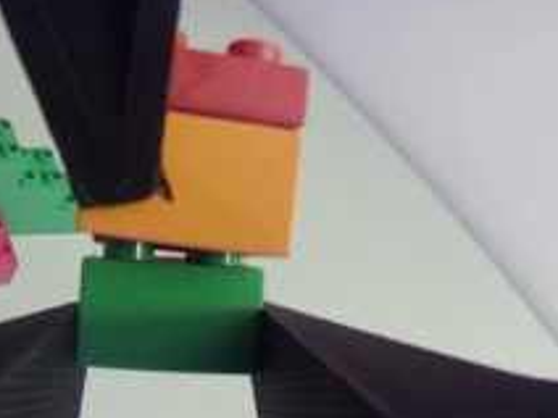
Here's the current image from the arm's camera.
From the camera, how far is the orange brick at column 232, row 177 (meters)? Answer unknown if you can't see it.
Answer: 0.087 metres
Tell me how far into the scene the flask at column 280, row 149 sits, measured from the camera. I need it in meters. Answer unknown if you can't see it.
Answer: unknown
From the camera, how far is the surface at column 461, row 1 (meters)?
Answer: 0.660 metres
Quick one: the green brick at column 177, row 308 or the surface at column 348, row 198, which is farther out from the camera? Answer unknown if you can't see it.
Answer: The surface at column 348, row 198
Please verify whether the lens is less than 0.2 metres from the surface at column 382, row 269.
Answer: No
